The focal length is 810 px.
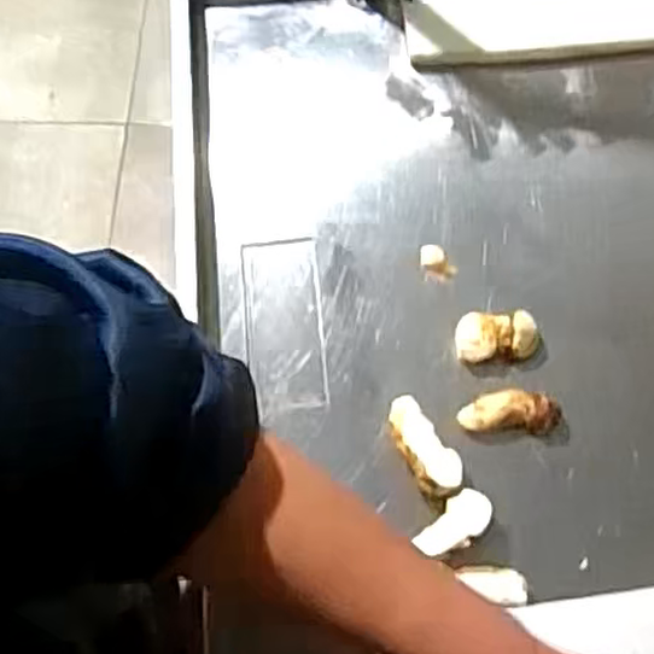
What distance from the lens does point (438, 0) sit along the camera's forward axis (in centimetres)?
63.0

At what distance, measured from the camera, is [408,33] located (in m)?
0.626

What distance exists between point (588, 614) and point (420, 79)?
0.400 metres

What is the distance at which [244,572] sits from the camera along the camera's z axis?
34.0 centimetres

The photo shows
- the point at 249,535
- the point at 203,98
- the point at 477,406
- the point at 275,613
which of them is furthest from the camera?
the point at 203,98

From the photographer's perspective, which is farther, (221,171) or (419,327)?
(221,171)

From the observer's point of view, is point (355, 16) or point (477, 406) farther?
point (355, 16)

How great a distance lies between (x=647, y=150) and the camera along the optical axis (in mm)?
590

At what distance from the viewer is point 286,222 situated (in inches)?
23.03

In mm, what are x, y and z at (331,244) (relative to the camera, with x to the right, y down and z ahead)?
(4, -60, 575)

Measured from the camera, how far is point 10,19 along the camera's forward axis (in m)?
1.607

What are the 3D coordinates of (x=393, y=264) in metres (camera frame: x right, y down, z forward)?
(0.048, -0.045, 0.567)

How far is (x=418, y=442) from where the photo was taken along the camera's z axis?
50.2cm

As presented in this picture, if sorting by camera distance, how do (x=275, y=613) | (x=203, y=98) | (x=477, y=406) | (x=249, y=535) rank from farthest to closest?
(x=203, y=98) > (x=275, y=613) > (x=477, y=406) > (x=249, y=535)

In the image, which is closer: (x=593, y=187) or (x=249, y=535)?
(x=249, y=535)

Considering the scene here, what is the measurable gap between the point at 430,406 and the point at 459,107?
23.4 cm

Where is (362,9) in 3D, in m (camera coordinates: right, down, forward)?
(0.030, -0.262, 0.648)

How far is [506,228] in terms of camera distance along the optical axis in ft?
1.864

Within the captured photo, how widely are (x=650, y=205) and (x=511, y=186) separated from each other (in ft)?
0.344

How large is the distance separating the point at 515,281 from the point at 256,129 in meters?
0.231

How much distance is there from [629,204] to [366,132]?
205 mm

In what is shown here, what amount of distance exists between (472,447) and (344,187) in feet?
0.681

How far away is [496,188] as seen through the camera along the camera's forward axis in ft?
1.911
